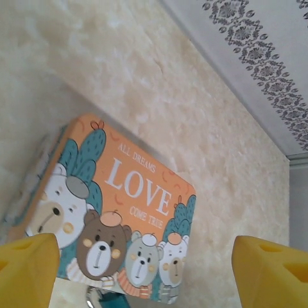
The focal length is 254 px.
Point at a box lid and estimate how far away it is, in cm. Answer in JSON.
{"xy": [116, 205], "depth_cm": 22.1}
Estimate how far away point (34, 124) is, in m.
0.256
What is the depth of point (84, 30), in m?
0.317
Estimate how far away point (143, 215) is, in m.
0.241
